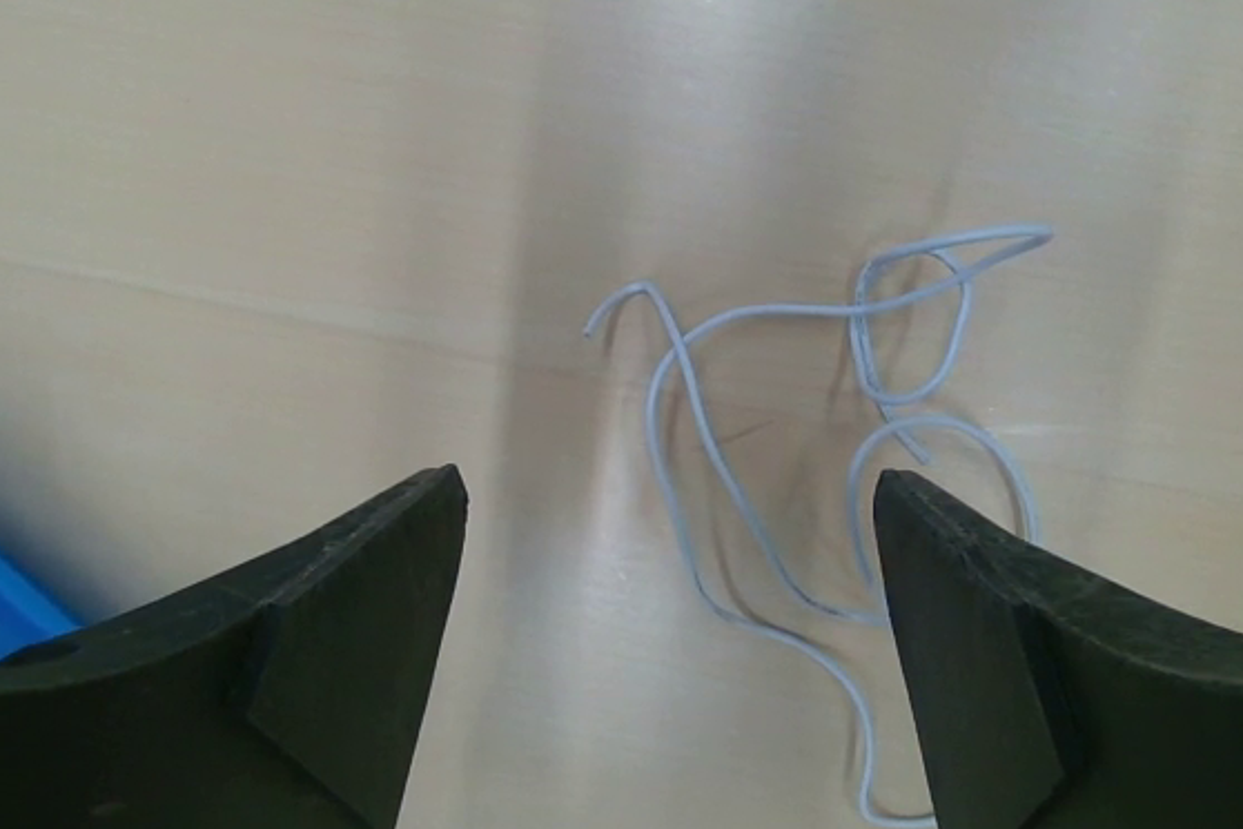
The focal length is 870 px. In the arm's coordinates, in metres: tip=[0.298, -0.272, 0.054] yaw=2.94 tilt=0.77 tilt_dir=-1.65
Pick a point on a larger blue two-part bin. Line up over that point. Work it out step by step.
Larger blue two-part bin: pixel (23, 616)
Going straight down, the gripper lands at: (695, 440)
Offset right in the image ≈ -0.136 m
Offset up in the image ≈ -0.033 m
Image right, in the arm's axes = (cos(yaw), sin(yaw)) = (cos(2.94), sin(2.94)) = (-0.980, 0.200)
Image up, in the arm's axes = (-sin(yaw), cos(yaw)) = (-0.200, -0.980)
Move = offset right · image right + offset up · image up = -0.136 · (-0.980, 0.200) + (-0.033) · (-0.200, -0.980) = (0.140, 0.005) m
Goal = tip + move = (0.298, -0.272) + (0.140, 0.005) = (0.438, -0.267) m
Distance to move = √(0.140² + 0.005²) = 0.140 m
Already lined up (within 0.02 m)? 0.140 ≥ 0.02, so no
